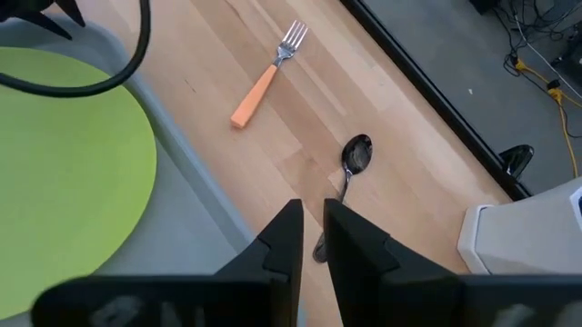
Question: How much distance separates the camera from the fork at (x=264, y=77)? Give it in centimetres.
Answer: 39.3 centimetres

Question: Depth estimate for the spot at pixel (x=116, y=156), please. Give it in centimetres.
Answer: 28.4 centimetres

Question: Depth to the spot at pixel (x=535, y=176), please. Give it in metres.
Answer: 1.824 metres

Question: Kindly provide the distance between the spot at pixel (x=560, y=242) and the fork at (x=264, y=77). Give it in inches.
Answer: 14.5 inches

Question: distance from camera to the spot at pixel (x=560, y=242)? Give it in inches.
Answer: 11.2 inches

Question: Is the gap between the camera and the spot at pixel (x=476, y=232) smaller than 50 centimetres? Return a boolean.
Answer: True

